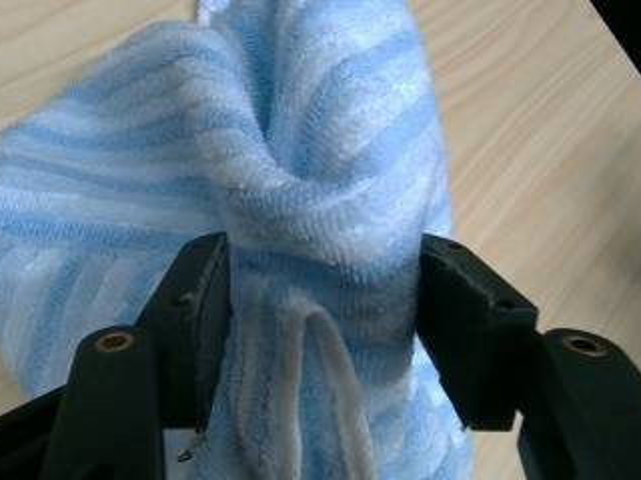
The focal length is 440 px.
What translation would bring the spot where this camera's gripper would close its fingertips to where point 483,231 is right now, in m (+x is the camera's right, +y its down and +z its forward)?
(0.084, -0.012, 0.118)

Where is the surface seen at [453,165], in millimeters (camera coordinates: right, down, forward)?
(69, -39, 235)

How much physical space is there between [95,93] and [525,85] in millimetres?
254

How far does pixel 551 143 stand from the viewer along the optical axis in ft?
0.910

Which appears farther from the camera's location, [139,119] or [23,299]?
[139,119]

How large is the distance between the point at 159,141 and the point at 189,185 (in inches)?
0.64

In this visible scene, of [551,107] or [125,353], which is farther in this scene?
[551,107]

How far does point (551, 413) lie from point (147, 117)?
0.383ft

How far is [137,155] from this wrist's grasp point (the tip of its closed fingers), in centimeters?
6.4

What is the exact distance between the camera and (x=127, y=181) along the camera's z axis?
0.123 m

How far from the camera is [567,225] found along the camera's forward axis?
26.5 cm

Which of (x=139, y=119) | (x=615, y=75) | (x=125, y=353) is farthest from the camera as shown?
(x=615, y=75)

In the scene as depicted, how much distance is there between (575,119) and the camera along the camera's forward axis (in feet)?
0.970

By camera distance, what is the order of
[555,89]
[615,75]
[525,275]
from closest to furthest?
[525,275]
[555,89]
[615,75]

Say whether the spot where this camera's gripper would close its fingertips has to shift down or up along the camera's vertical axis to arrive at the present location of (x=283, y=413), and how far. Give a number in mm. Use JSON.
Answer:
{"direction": "down", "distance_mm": 27}

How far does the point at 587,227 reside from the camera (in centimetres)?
27.2

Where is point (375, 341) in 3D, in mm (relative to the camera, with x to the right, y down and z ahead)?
(11, 21, 93)

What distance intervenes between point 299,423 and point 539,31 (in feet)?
1.050

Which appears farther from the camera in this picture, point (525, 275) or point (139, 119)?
point (525, 275)

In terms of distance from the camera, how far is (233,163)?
93 mm

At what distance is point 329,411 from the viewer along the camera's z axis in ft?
0.288

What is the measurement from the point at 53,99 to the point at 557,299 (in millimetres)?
254

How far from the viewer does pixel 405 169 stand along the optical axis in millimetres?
97

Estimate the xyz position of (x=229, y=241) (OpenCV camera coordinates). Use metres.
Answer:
(-0.021, 0.000, 0.099)

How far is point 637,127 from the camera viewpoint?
1.068 ft

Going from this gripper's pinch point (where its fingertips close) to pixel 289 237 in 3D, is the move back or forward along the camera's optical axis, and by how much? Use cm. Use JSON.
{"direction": "back", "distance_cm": 2.6}
